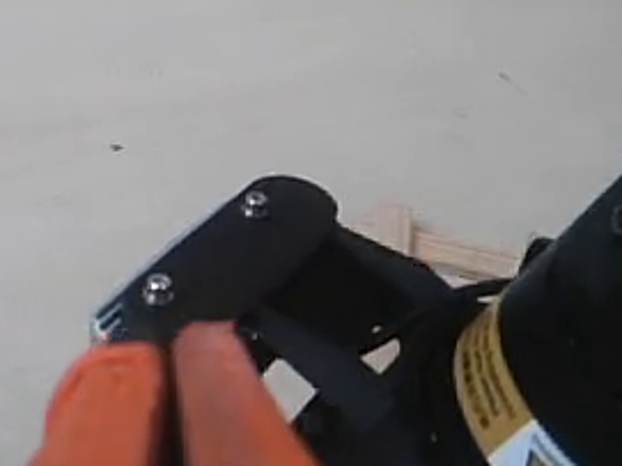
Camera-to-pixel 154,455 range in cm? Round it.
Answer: 9 cm, roughly.
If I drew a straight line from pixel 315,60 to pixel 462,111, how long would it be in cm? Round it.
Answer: approx 9 cm
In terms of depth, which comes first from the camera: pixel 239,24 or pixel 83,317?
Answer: Pixel 83,317.
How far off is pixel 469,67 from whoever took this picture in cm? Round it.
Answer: 72 cm from the camera.
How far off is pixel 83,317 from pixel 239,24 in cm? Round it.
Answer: Approximately 28 cm.
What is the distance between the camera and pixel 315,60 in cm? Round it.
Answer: Somewhere near 69 cm.
